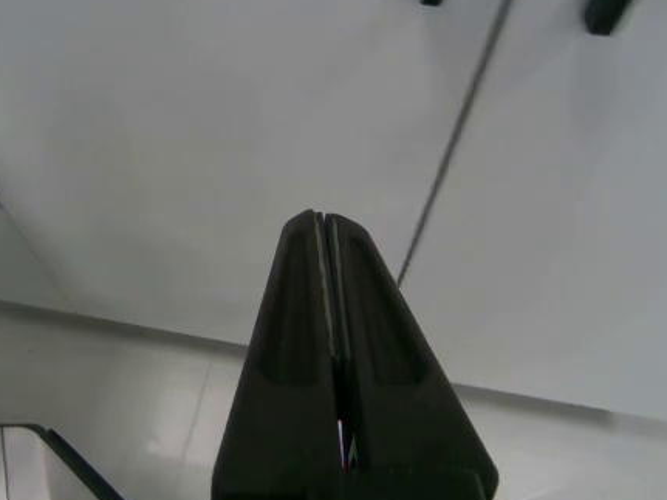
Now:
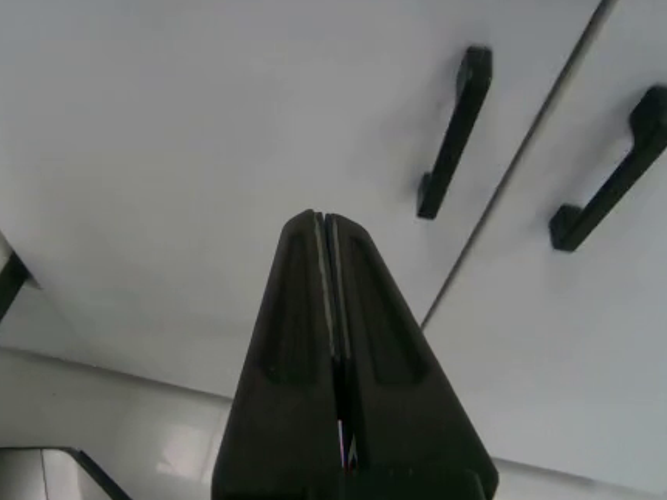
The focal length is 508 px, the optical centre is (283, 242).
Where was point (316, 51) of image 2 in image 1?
out of view
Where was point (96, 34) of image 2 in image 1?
out of view
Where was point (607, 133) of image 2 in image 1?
out of view
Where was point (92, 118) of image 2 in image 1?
out of view
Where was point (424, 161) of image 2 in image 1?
out of view
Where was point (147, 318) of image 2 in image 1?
[123, 241]
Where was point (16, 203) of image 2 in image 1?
out of view
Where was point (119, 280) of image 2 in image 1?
[89, 191]
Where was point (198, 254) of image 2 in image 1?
[174, 140]
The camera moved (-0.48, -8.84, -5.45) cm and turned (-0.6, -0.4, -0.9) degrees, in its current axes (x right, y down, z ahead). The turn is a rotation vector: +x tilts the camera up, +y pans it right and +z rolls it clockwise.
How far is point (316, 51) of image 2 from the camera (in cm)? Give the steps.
In image 1: out of view, so can't triangulate
Depth by eye ≈ 24.7 cm
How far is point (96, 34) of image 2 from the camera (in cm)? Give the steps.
In image 1: out of view, so can't triangulate
Depth by eye ≈ 26.4 cm
